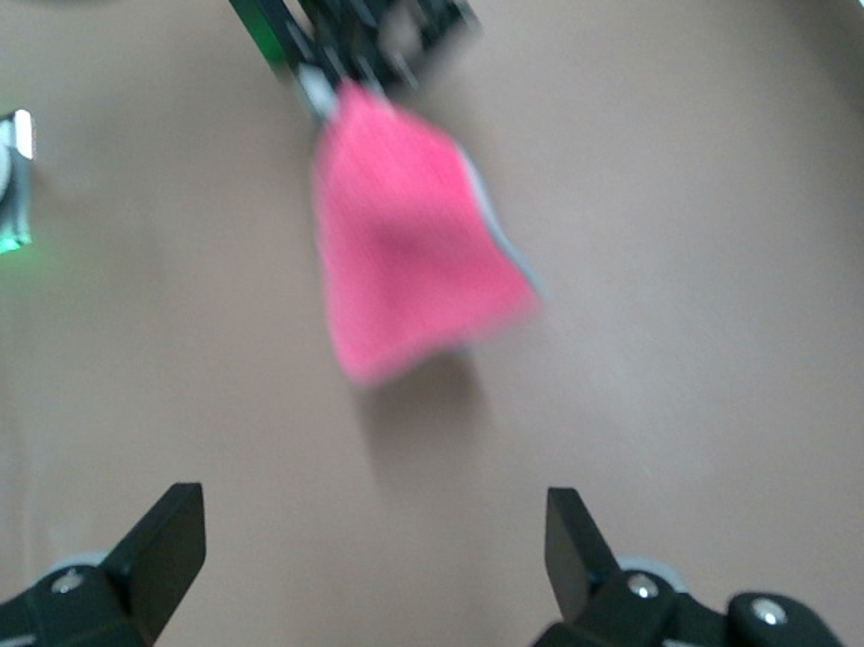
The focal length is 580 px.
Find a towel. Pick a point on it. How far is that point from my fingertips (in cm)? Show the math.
Where the fingertips would meet: pixel (380, 500), depth ≈ 16.4 cm
Towel: pixel (407, 233), depth ≈ 40.3 cm
Forward = object depth - fingertip depth = 40.3 - 16.4 = 23.9 cm
Right of the fingertips ≈ 0.2 cm
Down from the fingertips ≈ -9.7 cm
Straight-line distance = √(forward² + right² + down²) = √(23.9² + 0.2² + (-9.7)²) = 25.8 cm
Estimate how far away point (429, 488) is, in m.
0.51
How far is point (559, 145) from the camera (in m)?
0.58
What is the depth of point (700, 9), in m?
0.59
